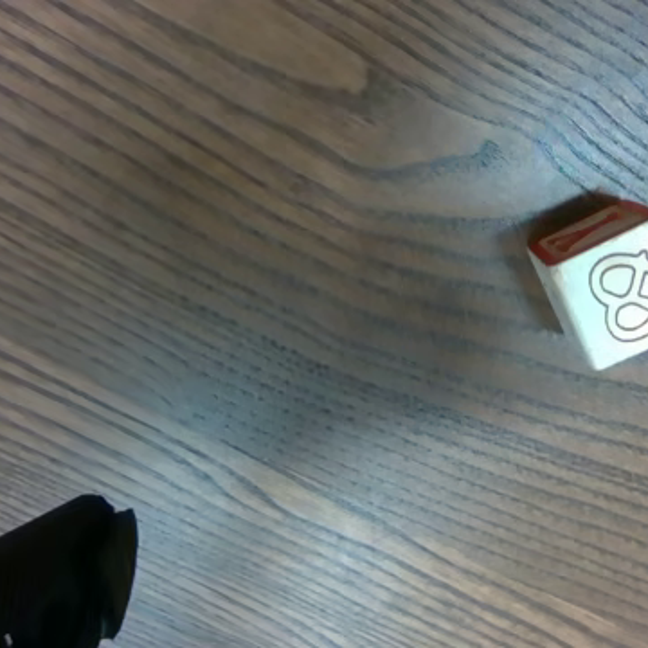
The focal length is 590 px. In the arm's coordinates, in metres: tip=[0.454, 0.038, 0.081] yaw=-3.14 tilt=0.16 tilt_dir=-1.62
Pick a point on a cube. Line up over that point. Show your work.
Cube: pixel (607, 261)
Spot straight below the gripper: (398, 353)
Error right in the picture ≈ 0.049 m
Error up in the picture ≈ 0.035 m
Picture right, in the arm's axes = (cos(yaw), sin(yaw)) = (cos(-3.14), sin(-3.14)) = (-1.000, -0.002)
Picture up, in the arm's axes = (-sin(yaw), cos(yaw)) = (0.002, -1.000)
Move = error right * picture right + error up * picture up = 0.049 * (-1.000, -0.002) + 0.035 * (0.002, -1.000) = (-0.049, -0.035) m
Target = tip + move = (0.454, 0.038) + (-0.049, -0.035) = (0.405, 0.003) m
Length of the move = sqrt((-0.049)^2 + (-0.035)^2) = 0.060 m
Lined up before the move (within 0.02 m)? 0.060 >= 0.02, so no
